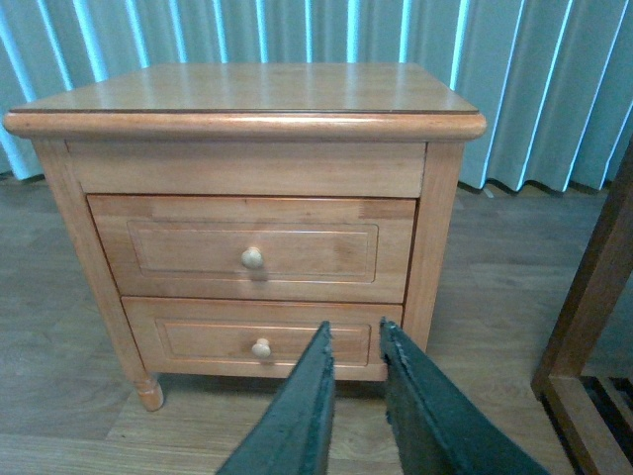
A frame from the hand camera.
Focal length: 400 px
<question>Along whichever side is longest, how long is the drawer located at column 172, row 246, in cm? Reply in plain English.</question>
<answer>About 36.8 cm, I think.</answer>
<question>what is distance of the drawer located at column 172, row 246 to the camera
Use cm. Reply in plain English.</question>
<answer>It's 47.3 cm away.</answer>
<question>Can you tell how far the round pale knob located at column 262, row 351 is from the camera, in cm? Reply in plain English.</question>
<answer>About 53.6 cm from the camera.</answer>
